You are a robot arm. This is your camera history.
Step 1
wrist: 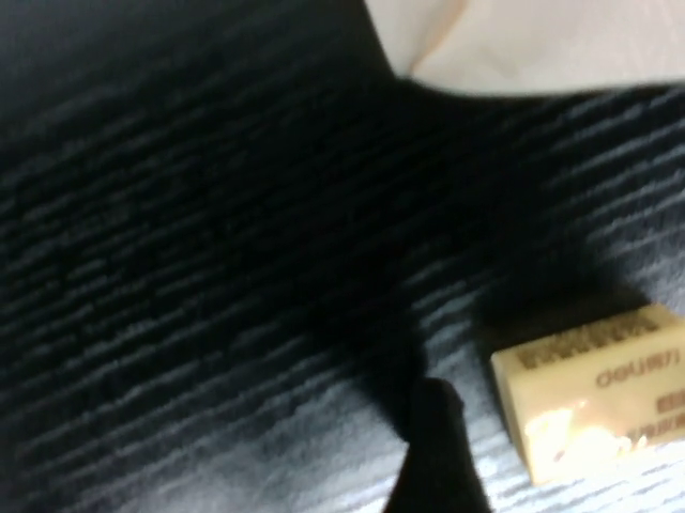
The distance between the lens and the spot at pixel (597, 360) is 4 inches.
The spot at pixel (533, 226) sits 5 inches from the camera.
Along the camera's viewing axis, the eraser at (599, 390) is 4 inches out.
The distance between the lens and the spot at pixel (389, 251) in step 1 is 5 inches.
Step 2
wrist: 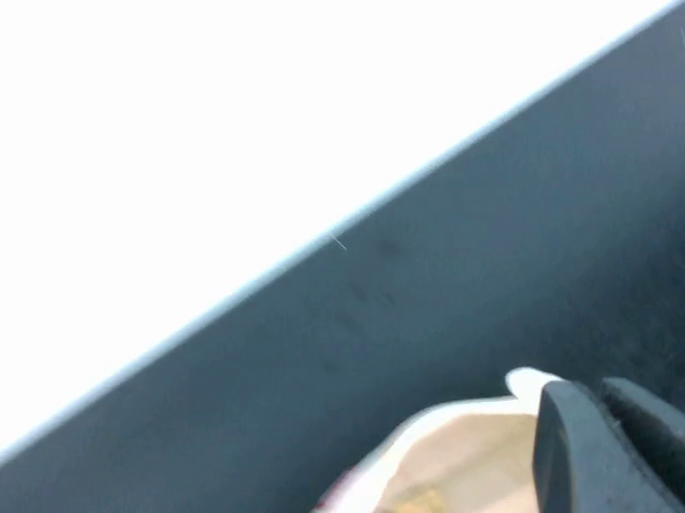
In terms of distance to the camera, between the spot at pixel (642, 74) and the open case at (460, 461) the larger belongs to the spot at pixel (642, 74).
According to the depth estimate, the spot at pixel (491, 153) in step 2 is 24 inches from the camera.
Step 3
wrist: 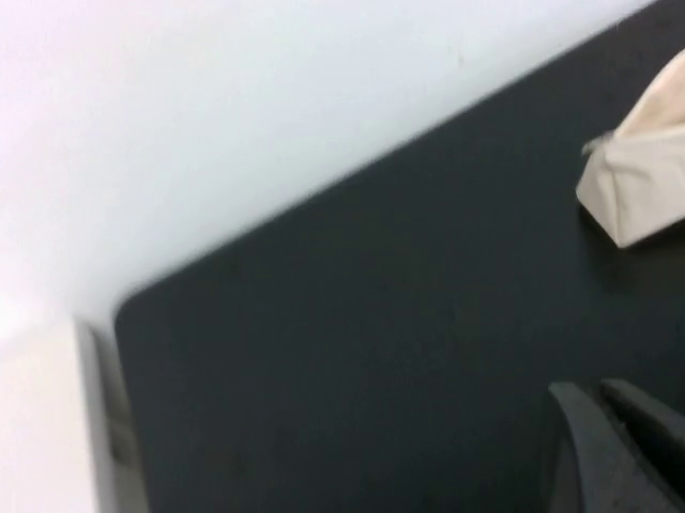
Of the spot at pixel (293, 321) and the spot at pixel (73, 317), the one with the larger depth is the spot at pixel (73, 317).
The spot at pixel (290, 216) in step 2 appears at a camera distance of 23 inches.
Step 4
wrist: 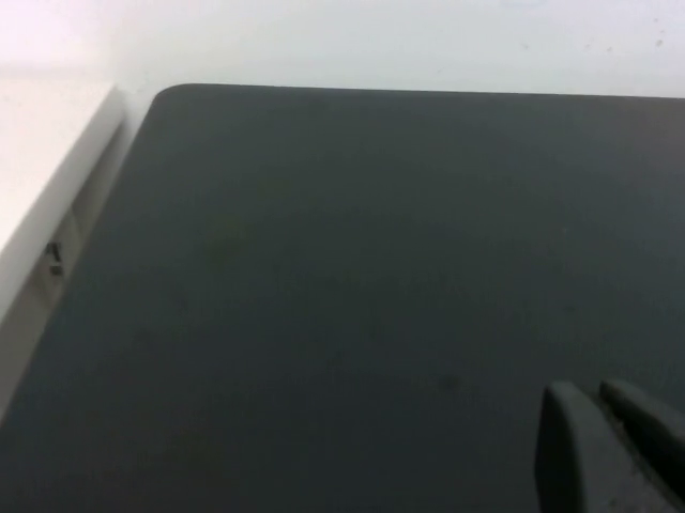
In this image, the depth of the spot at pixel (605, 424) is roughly 4 inches.
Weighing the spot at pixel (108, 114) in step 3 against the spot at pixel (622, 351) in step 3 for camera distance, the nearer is the spot at pixel (622, 351) in step 3.
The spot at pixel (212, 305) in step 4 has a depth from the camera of 13 inches.
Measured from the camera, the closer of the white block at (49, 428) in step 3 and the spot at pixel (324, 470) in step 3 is the spot at pixel (324, 470) in step 3.
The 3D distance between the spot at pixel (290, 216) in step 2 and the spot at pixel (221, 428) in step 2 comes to 8 inches.
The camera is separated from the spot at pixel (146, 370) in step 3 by 23 inches.
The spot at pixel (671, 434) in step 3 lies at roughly 4 inches from the camera.
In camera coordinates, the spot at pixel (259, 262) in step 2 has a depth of 22 inches.
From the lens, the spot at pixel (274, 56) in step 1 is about 4 inches away.
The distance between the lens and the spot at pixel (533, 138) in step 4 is 19 inches.
